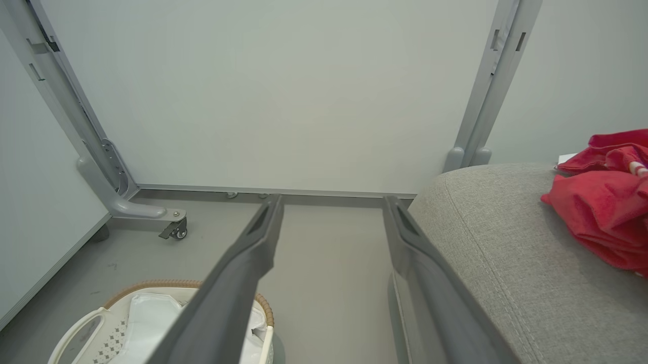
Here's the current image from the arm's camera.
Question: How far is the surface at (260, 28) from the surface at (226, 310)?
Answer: Approximately 582 mm.

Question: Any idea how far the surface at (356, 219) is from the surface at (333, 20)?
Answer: Approximately 522 mm.

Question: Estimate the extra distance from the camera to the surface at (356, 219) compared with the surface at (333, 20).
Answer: Approximately 263 mm.

